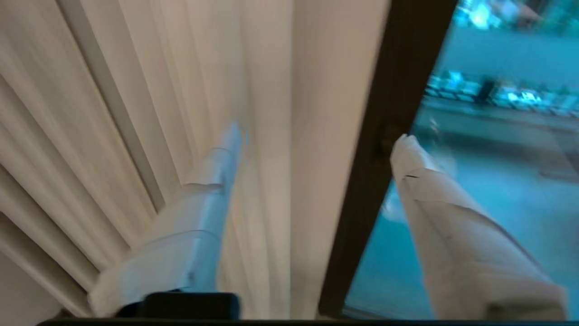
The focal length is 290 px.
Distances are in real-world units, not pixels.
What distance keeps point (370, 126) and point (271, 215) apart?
0.861 ft

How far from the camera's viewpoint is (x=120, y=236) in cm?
61.6

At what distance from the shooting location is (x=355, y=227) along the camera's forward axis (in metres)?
0.832

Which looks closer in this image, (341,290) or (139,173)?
(139,173)

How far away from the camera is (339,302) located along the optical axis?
4.033 ft

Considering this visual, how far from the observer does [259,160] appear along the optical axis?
0.471 meters

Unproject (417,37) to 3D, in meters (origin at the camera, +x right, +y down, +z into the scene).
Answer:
(0.198, -0.207, 0.458)

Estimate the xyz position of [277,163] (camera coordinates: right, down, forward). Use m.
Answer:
(-0.023, -0.009, 0.486)

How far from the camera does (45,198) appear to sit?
52.1cm

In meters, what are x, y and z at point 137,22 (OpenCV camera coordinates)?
(-0.178, -0.171, 0.337)

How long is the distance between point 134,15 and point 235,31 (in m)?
0.117

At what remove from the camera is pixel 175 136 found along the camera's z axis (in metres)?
0.456

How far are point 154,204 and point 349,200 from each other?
45.6 centimetres

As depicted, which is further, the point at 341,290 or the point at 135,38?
the point at 341,290

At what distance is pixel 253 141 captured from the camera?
1.459 ft

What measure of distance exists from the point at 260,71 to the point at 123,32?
0.170m

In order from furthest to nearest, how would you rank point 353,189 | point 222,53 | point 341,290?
point 341,290, point 353,189, point 222,53

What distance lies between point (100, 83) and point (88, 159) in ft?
0.468

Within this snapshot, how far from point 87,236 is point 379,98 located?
0.650m

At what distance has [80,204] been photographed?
20.73 inches

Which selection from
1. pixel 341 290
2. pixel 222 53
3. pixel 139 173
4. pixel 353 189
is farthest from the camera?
pixel 341 290

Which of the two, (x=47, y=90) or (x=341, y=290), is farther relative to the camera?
(x=341, y=290)

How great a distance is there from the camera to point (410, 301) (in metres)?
1.176
